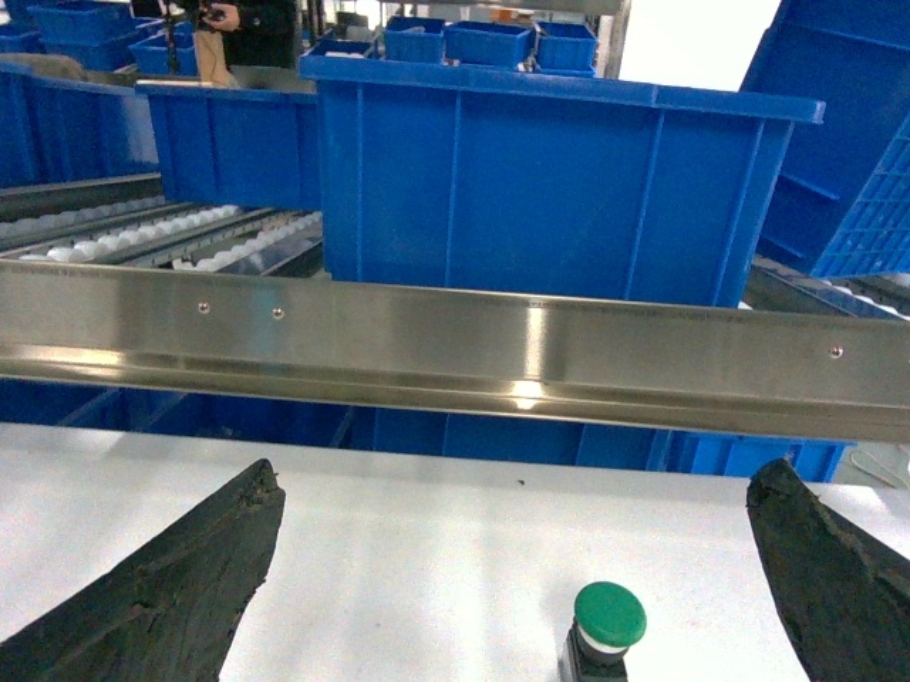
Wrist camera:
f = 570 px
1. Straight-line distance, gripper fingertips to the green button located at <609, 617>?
roughly 232 mm
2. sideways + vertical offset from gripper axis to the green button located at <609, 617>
right: 63 mm, then down: 194 mm
